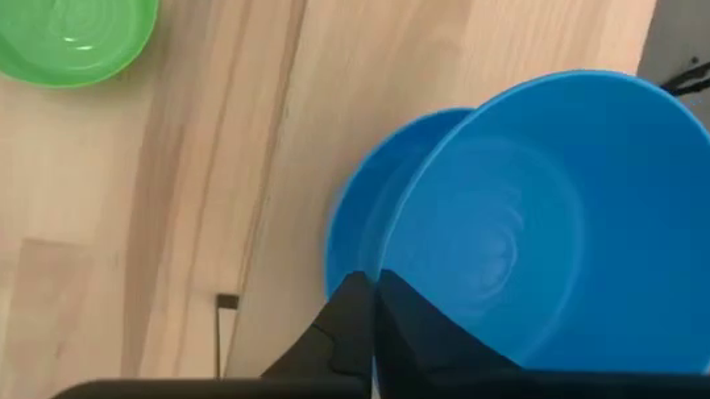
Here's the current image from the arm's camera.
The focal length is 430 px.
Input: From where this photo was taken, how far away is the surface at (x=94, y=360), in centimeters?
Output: 30.1 centimeters
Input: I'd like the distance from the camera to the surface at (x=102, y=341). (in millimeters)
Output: 301 millimeters
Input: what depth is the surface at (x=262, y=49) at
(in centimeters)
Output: 32.3 centimeters
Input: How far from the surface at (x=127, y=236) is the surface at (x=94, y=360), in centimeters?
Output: 9.7 centimeters
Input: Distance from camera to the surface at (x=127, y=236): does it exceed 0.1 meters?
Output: yep
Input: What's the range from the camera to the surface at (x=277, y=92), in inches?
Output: 13.0 inches
